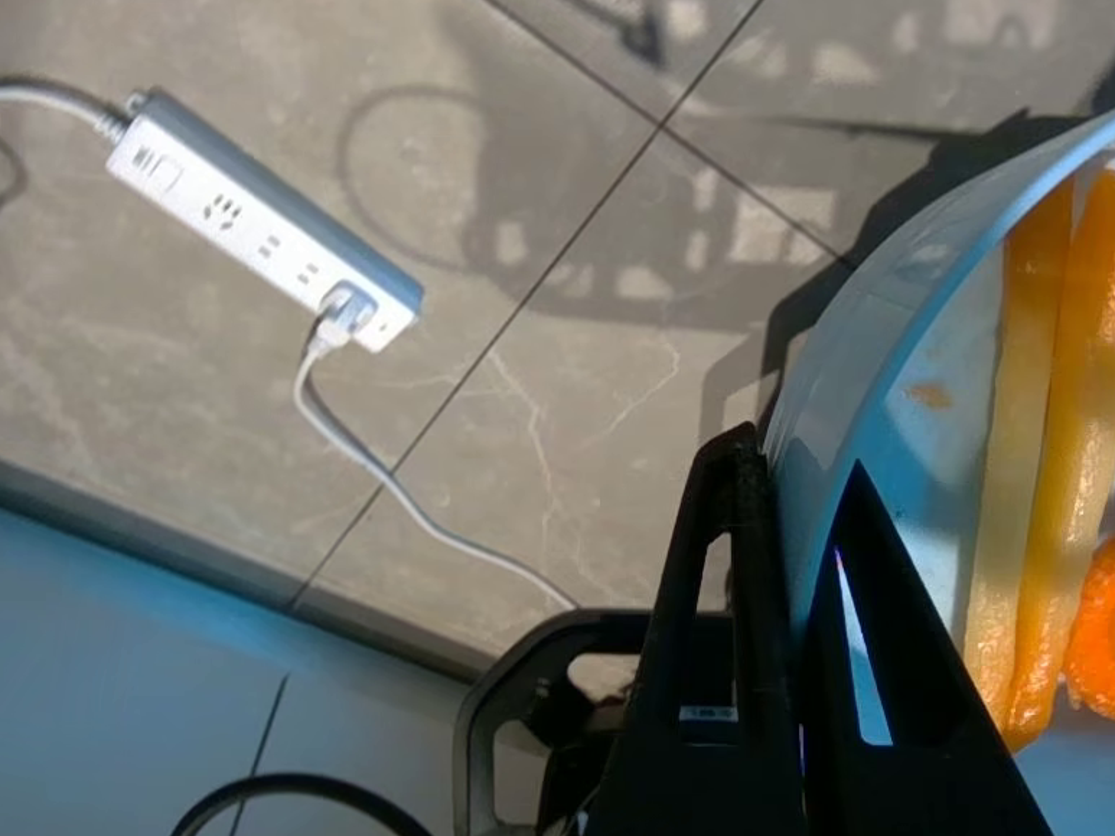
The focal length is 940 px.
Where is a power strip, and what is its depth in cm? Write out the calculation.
Pixel: (176, 159)
Endpoints: (236, 259), (289, 187)
Apparent span = √((289 - 236)² + (259 - 187)²) = 89 px
True span ≈ 6.2 cm
Depth = focal length · true span / apparent span = 940 · 6.2 / 89 = 65.5 cm
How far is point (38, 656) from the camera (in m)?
0.781
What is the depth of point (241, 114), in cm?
60.7
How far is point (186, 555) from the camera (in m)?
0.942
